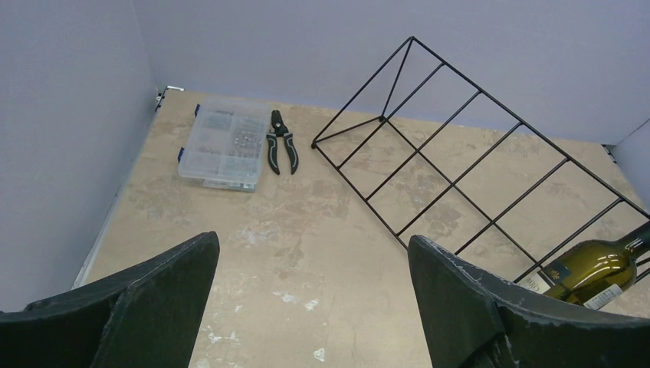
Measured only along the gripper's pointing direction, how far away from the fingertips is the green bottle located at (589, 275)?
11.5 centimetres ahead.
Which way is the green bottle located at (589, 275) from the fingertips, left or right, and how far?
34.4 centimetres right or so.
